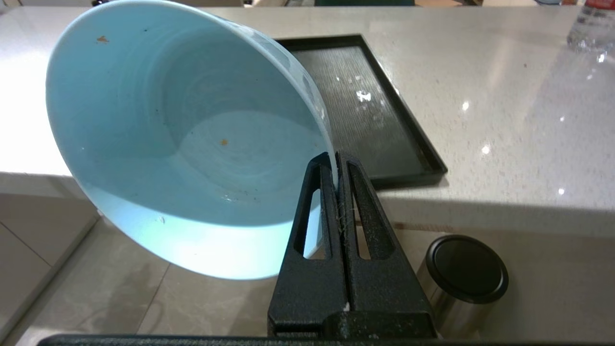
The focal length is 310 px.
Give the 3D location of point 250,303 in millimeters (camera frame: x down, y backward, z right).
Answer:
(447, -1074, -197)

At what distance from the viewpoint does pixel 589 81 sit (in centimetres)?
41.9

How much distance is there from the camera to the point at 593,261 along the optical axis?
555 mm

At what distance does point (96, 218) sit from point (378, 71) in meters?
1.353

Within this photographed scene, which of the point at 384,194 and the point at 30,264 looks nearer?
the point at 384,194

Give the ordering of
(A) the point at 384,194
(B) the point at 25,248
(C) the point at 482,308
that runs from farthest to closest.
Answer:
1. (B) the point at 25,248
2. (C) the point at 482,308
3. (A) the point at 384,194

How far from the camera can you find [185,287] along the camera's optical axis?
44.16 inches

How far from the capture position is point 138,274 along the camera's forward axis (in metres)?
1.170

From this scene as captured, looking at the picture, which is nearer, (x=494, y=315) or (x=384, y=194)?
(x=384, y=194)

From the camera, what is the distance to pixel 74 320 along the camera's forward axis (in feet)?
3.436

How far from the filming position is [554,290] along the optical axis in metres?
0.650

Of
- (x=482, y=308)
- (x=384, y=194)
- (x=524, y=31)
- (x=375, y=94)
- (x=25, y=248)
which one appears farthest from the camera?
(x=25, y=248)

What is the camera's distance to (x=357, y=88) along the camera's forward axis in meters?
0.416

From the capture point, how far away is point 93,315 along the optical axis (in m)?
1.059

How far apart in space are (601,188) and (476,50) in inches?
12.85

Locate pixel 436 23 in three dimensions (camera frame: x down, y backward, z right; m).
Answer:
(-0.309, -0.615, 0.265)

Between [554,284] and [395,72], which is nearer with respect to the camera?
[395,72]

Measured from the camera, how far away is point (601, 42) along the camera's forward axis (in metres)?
0.479

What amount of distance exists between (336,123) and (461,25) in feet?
1.429

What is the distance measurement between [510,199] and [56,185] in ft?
1.430

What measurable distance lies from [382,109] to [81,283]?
51.56 inches

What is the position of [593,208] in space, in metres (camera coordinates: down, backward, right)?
(0.028, -0.260, 0.248)

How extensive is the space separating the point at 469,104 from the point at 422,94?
0.059 metres
